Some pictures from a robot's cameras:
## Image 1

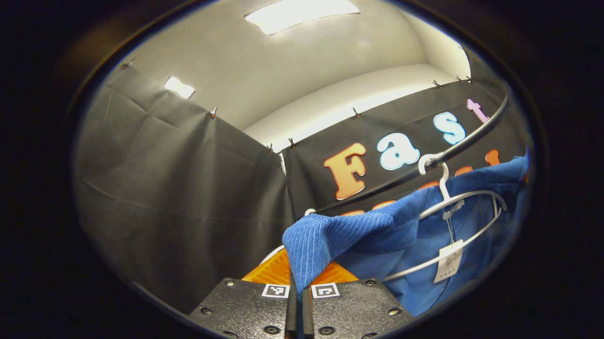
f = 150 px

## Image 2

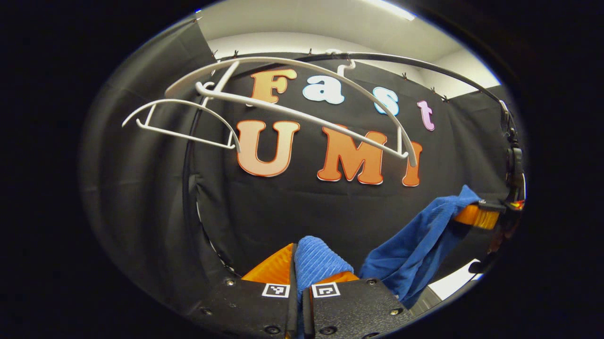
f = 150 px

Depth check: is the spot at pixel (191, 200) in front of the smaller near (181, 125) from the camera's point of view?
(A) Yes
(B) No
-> (B)
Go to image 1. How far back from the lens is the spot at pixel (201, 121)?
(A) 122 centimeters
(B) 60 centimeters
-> (B)
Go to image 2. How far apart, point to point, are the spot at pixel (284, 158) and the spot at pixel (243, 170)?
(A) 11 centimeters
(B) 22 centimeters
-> (B)
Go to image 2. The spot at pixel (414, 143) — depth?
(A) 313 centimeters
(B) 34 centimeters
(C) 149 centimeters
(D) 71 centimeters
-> (D)
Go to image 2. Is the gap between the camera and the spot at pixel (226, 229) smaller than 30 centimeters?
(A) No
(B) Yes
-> (A)
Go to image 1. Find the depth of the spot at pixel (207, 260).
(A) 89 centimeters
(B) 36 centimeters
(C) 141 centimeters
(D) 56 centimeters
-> (B)
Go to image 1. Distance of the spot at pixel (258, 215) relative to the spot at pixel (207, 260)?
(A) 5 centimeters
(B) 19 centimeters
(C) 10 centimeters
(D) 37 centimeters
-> (D)
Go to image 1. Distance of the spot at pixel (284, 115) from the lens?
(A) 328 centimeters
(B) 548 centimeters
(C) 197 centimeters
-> (C)
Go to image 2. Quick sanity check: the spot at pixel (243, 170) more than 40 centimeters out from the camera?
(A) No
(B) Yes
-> (B)
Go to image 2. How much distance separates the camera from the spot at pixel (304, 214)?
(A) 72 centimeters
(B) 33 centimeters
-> (A)
